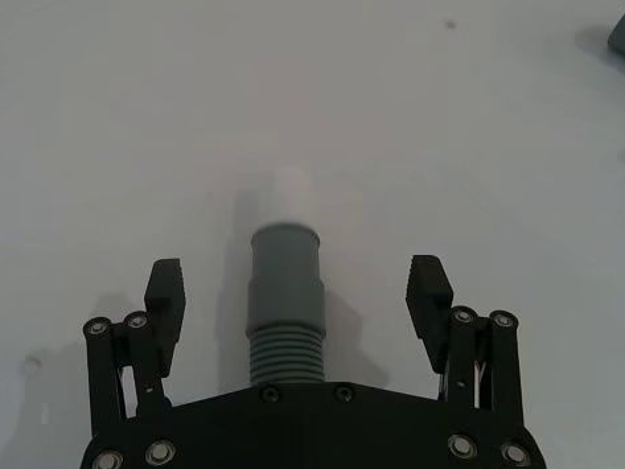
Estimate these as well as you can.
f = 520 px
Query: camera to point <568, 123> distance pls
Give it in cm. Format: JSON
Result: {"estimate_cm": 24.4}
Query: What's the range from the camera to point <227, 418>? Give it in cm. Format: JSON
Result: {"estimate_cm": 10.5}
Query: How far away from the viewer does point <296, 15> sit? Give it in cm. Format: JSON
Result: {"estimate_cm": 25.1}
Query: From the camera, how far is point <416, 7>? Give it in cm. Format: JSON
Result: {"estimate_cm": 26.9}
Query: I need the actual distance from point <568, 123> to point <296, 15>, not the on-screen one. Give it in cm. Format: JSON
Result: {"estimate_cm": 13.8}
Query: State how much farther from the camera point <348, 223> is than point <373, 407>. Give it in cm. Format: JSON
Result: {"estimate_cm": 8.8}
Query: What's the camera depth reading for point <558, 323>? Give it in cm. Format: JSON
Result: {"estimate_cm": 19.1}
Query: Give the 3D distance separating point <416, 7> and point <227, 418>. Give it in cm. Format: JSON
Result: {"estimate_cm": 23.6}
